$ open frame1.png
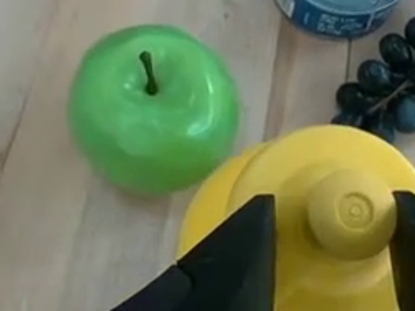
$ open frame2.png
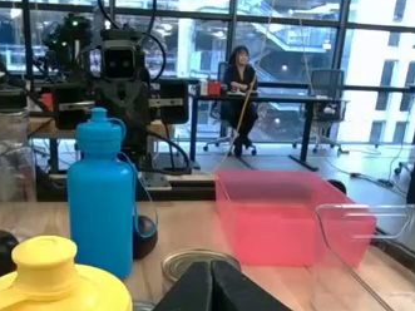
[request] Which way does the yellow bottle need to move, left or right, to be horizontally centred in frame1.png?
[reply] Left.
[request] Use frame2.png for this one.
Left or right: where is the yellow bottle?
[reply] Left.
